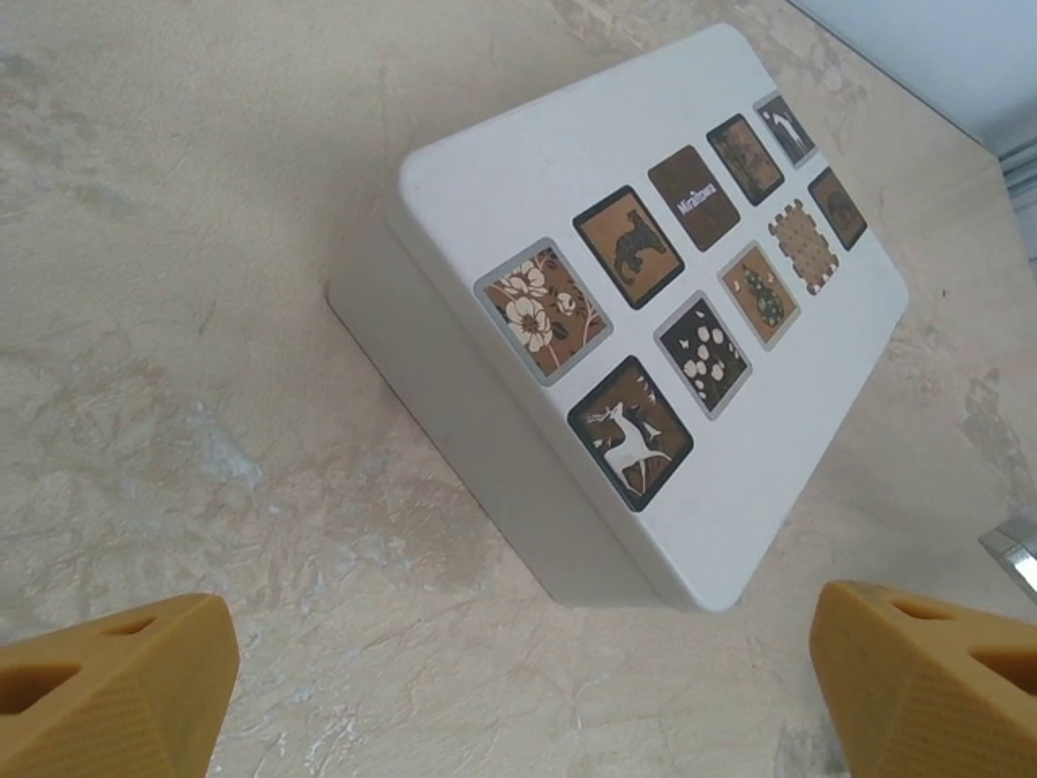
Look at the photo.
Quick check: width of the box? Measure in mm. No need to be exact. 176
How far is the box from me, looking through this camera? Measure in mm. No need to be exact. 204
